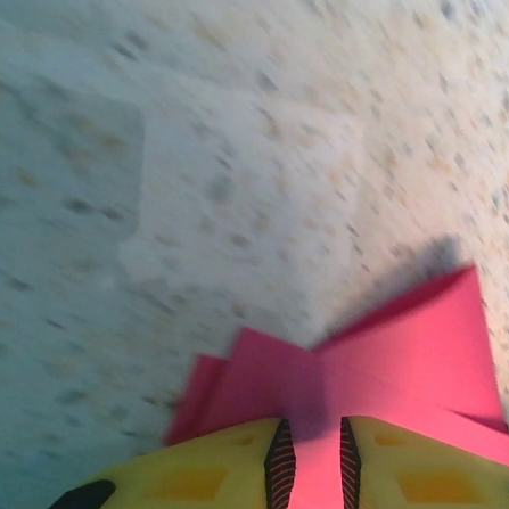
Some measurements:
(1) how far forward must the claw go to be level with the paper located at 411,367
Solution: ~1.7 centimeters.
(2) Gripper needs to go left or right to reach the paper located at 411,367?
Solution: Right.
